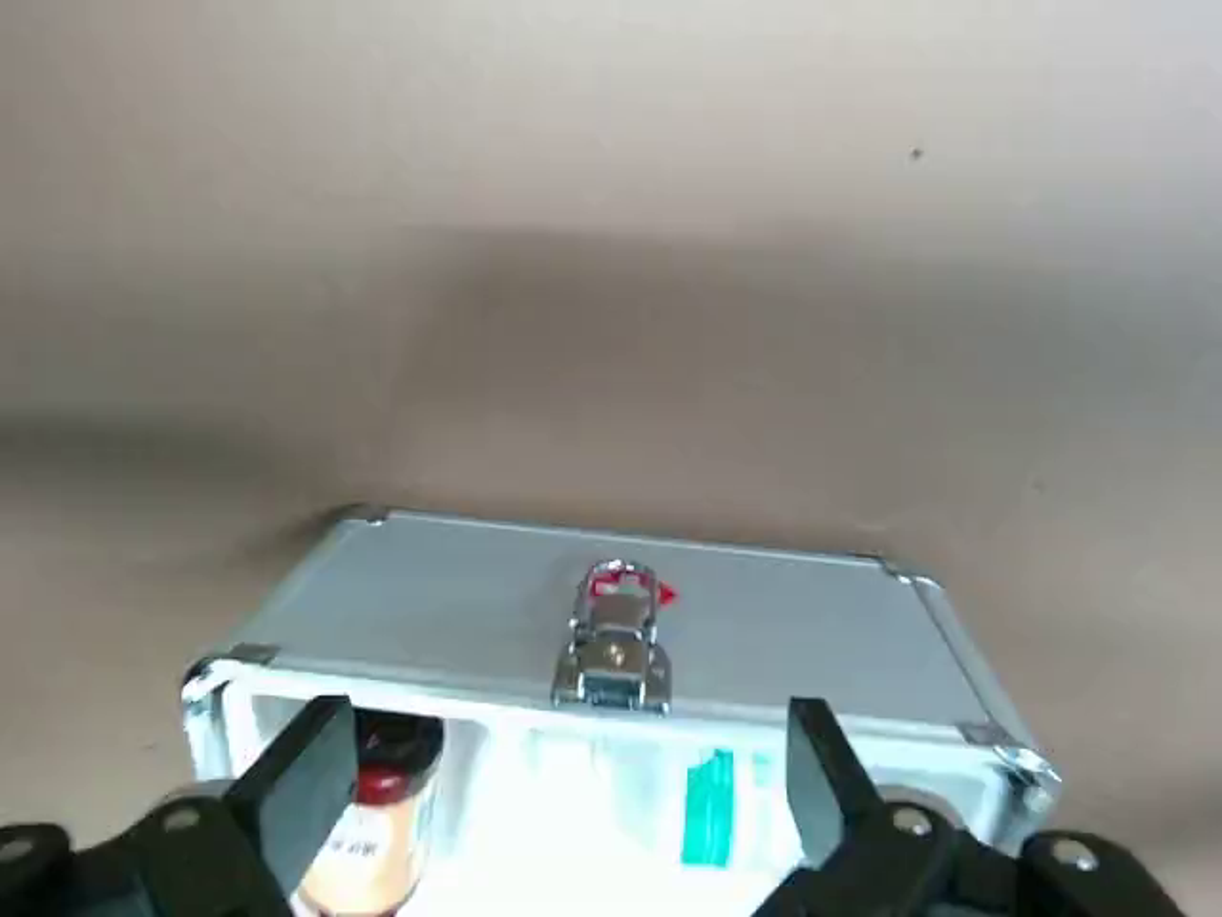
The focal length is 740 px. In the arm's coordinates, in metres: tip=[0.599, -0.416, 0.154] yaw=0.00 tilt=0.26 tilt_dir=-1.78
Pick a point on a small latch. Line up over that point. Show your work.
Small latch: pixel (613, 663)
Going straight down, the gripper lands at: (620, 449)
Gap right in the picture ≈ 0.004 m
Gap up in the picture ≈ -0.025 m
Picture right, in the arm's axes = (cos(yaw), sin(yaw)) = (cos(0.00), sin(0.00)) = (1.000, 0.000)
Picture up, in the arm's axes = (-sin(yaw), cos(yaw)) = (0.000, 1.000)
Move = gap right × picture right + gap up × picture up = 0.004 × (1.000, 0.000) + (-0.025) × (0.000, 1.000) = (0.004, -0.025) m
New position = tip + move = (0.599, -0.416) + (0.004, -0.025) = (0.603, -0.441) m
Length of the move = √(0.004² + (-0.025)²) = 0.025 m
Lined up to begin with (within 0.02 m)? 0.025 ≥ 0.02, so no
